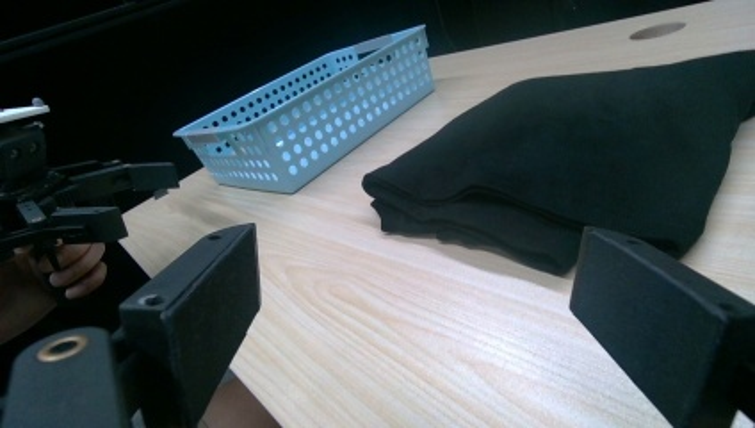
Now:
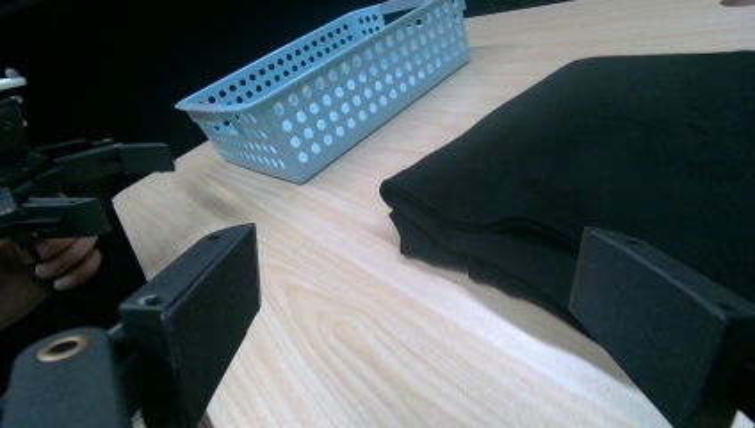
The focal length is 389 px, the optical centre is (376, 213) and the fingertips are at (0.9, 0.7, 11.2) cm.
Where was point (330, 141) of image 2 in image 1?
[316, 156]
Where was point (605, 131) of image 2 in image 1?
[537, 127]
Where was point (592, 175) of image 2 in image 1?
[528, 157]
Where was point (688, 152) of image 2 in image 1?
[596, 137]
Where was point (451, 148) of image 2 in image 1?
[419, 149]
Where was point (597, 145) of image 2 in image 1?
[531, 137]
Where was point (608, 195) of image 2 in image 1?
[540, 168]
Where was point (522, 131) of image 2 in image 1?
[474, 131]
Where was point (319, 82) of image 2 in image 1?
[306, 105]
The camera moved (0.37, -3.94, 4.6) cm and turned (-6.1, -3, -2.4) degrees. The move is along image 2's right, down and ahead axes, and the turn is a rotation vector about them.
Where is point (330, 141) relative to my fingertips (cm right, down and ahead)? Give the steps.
Same point in image 1: (316, 156)
Lens distortion: small
Without the rotation = (316, 156) rotated by (6.1, 3, 2.4) degrees = (339, 111)
Parallax in y = 111 − 141 = -30 px
Pixels from centre = 111 − 213 = -102 px
Depth = (focal length × move down − pixels from centre × move ahead) ÷ parallax = (389 × (-3.94) − (-102) × 4.6) ÷ (-30) = (-1532.66 − (-469.2)) ÷ (-30) = -1063.46 ÷ (-30) = 35.4 cm
Right of the camera = (x − centre x) × depth ÷ focal length = (330 − 376) × 35.4 ÷ 389 = -4.2 cm
Down from the camera = (y − centre y) × depth ÷ focal length = (141 − 213) × 35.4 ÷ 389 = -6.6 cm
From the fingertips = (right, down, depth) − fingertips = (-4.2, -6.6, 35.4) − (0.9, 0.7, 11.2) = (-5.1, -7.3, 24.2) cm
Would closing now pinch that exact spot? no
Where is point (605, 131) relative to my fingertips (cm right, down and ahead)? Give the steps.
Same point in image 1: (537, 127)
Lens distortion: small
Without the rotation = (537, 127) rotated by (6.1, 3, 2.4) degrees = (571, 87)
Parallax in y = 87 − 131 = -44 px
Pixels from centre = 87 − 213 = -126 px
Depth = (focal length × move down − pixels from centre × move ahead) ÷ parallax = (389 × (-3.94) − (-126) × 4.6) ÷ (-44) = (-1532.66 − (-579.6)) ÷ (-44) = -953.06 ÷ (-44) = 21.7 cm
Right of the camera = (x − centre x) × depth ÷ focal length = (605 − 376) × 21.7 ÷ 389 = 12.8 cm
Down from the camera = (y − centre y) × depth ÷ focal length = (131 − 213) × 21.7 ÷ 389 = -4.6 cm
From the fingertips = (right, down, depth) − fingertips = (12.8, -4.6, 21.7) − (0.9, 0.7, 11.2) = (11.9, -5.3, 10.5) cm
Would closing now pinch that exact spot? no
